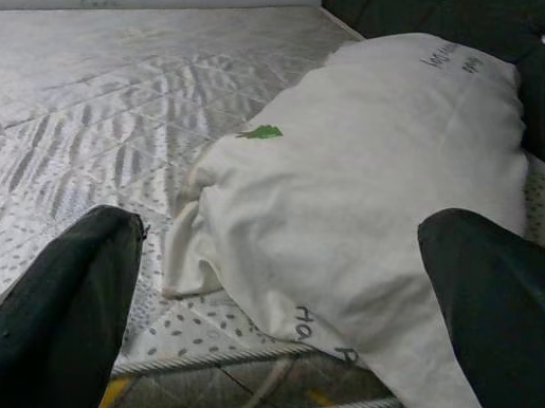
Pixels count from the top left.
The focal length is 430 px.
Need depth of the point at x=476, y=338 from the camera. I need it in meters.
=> 0.085 meters
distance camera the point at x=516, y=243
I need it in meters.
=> 0.081 meters
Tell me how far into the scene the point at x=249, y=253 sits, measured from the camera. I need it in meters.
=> 0.399 meters
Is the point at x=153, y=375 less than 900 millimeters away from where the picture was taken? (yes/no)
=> yes
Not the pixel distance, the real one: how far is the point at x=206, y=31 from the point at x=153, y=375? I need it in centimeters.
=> 102.8 centimeters
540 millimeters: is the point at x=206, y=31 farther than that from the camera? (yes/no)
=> yes
